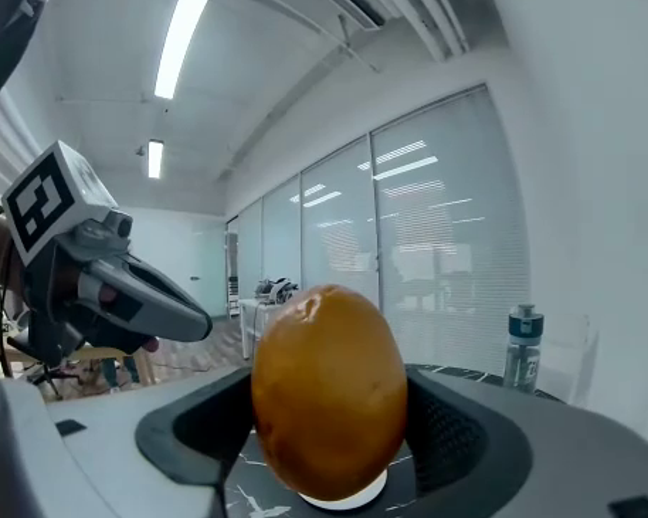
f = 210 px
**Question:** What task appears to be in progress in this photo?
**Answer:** A gripper is handling a smooth, rounded orange-brown object.

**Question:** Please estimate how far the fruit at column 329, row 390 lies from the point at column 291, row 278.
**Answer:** 2.72 m

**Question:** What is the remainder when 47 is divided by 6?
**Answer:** Five

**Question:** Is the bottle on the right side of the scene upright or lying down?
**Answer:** Upright

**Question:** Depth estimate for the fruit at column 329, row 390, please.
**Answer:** 0.05 m

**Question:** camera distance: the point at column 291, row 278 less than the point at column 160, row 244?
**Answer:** yep

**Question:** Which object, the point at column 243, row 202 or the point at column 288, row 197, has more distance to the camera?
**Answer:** the point at column 243, row 202

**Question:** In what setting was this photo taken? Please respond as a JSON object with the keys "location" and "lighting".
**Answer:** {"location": "indoor room with glass partitions", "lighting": "ceiling strip lights"}

